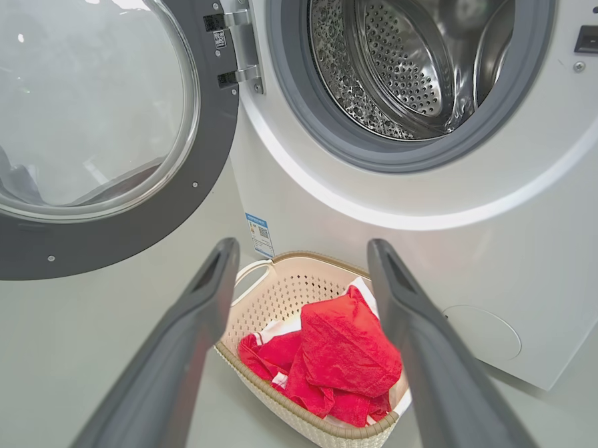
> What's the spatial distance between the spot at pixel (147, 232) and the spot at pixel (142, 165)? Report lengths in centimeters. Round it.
About 9 cm.
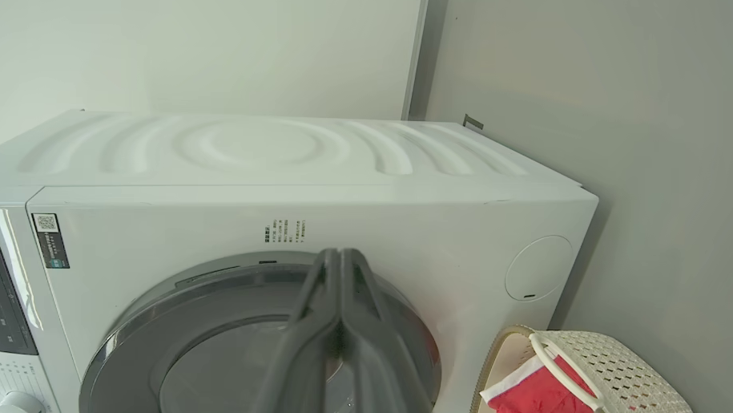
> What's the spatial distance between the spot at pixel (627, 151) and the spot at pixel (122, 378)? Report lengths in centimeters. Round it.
About 68 cm.
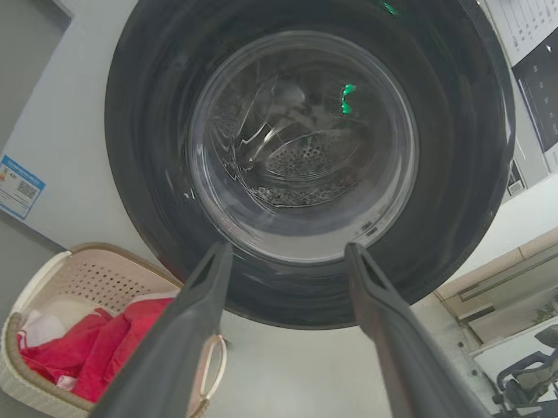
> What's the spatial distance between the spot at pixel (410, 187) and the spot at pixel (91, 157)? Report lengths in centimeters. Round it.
About 44 cm.
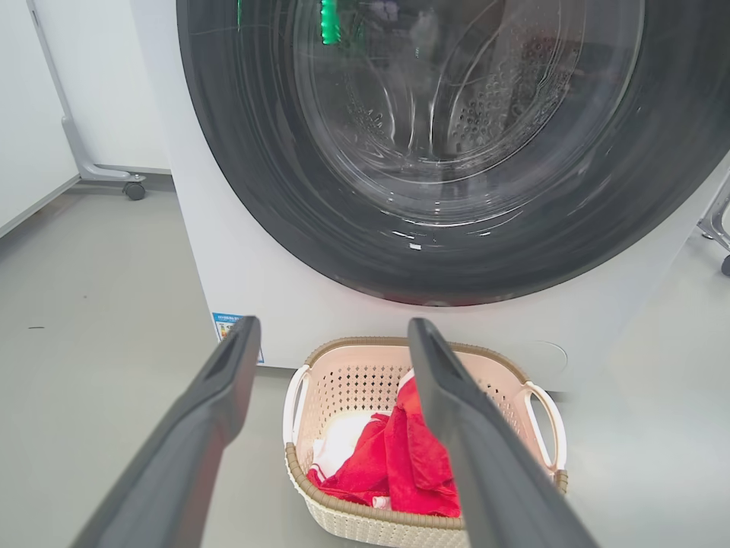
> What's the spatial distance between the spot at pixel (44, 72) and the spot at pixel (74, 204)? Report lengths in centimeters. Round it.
About 36 cm.
